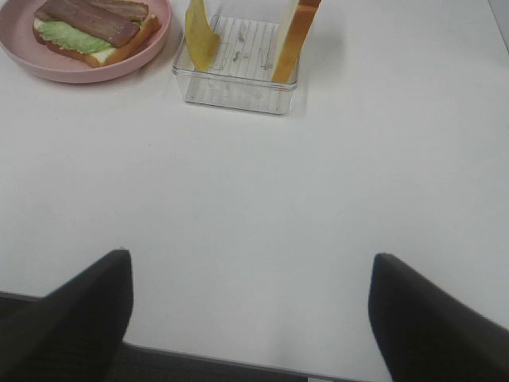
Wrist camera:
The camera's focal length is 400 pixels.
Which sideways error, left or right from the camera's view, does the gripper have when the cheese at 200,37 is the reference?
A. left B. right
B
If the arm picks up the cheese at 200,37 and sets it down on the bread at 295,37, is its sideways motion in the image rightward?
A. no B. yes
B
